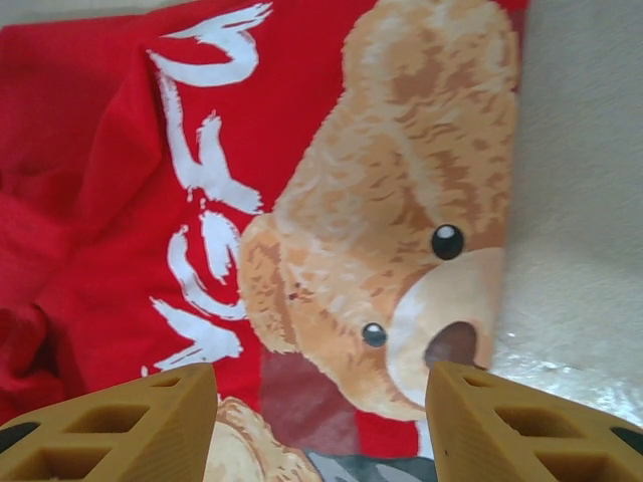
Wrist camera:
Estimate how far the point at (334, 411) lies from the point at (223, 445) in the physical scene. [metres] Just the number.
Answer: 0.058
What is the depth value of the point at (375, 271), in metres? Just the number.
Answer: 0.124
What's the distance to the point at (195, 297) from the camera position, in metres? Just the number.
Answer: 0.172
Depth estimate for the point at (235, 130), please. [metres] Just the number.
Answer: 0.149
Which lies at the greater depth: the point at (53, 377) or the point at (334, 411)?
Answer: point at (53, 377)
